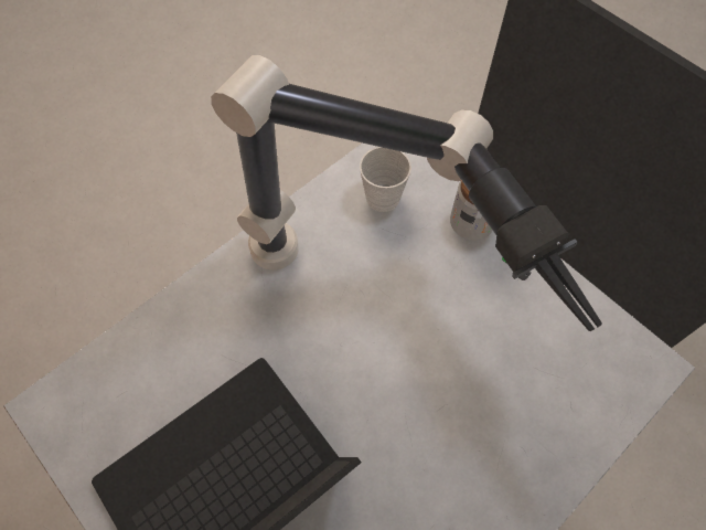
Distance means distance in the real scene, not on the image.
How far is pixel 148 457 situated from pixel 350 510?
31.4cm

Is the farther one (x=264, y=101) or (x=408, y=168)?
(x=408, y=168)

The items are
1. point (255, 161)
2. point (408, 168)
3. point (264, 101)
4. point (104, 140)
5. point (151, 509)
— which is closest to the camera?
point (264, 101)

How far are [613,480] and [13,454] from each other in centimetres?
165.8

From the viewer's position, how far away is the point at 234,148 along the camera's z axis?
2.186 metres

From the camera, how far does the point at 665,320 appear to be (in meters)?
1.508

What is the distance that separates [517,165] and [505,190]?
0.856 metres

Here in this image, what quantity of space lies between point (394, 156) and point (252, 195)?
310 millimetres

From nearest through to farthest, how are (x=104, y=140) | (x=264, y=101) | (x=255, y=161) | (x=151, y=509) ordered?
(x=264, y=101) → (x=255, y=161) → (x=151, y=509) → (x=104, y=140)

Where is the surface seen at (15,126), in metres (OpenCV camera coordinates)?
(-1.242, -0.510, 2.233)

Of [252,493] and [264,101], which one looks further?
[252,493]

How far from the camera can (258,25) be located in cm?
248.1

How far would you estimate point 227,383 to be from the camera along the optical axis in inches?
38.12

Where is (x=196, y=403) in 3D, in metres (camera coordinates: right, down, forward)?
(-0.246, 0.218, 0.954)

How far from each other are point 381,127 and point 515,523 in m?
0.598

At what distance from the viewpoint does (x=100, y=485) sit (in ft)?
2.940

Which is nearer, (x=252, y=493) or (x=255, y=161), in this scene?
(x=255, y=161)

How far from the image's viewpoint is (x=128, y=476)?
90.2 centimetres

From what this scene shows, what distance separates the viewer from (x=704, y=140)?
1.117 m

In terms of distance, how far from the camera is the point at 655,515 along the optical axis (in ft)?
5.295

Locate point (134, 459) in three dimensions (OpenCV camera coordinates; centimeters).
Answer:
(-33.0, 29.4, 91.3)

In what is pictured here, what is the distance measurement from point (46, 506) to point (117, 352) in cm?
90.3

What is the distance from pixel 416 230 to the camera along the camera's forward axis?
111.6cm
